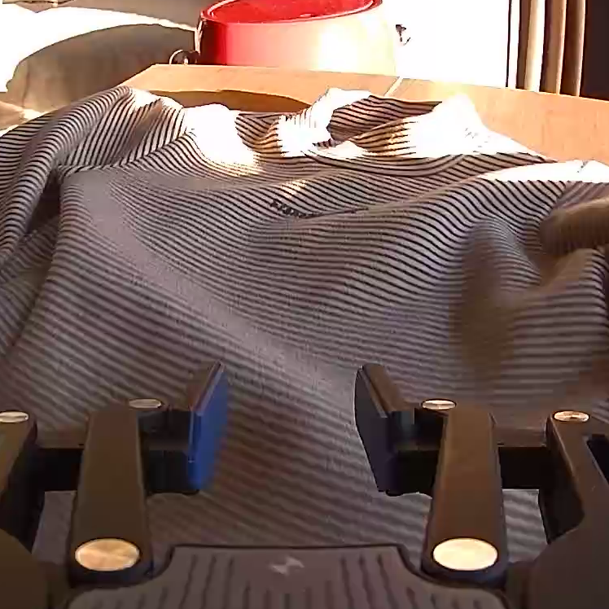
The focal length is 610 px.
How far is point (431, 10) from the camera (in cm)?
82.0
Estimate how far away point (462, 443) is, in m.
0.082
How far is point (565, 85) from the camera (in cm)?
101.8
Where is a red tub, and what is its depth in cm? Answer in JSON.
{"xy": [292, 24], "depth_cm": 61.3}
